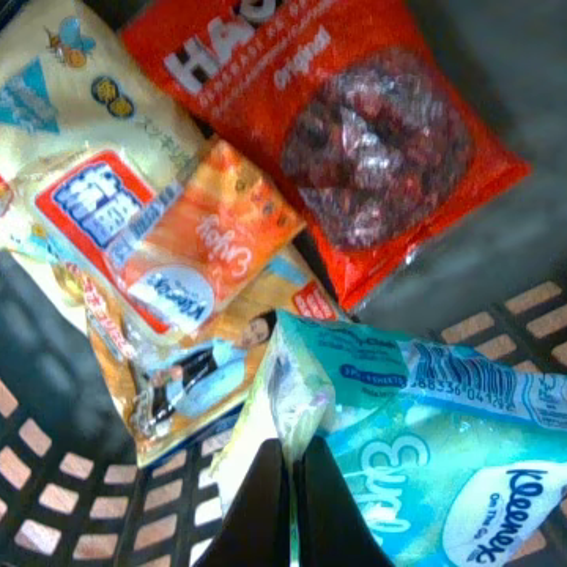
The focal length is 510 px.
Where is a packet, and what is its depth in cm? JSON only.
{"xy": [177, 388], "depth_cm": 25.1}
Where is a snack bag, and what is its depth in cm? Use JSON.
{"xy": [306, 76], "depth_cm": 21.6}
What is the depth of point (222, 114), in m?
0.218
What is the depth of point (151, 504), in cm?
25.8
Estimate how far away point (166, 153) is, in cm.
21.8
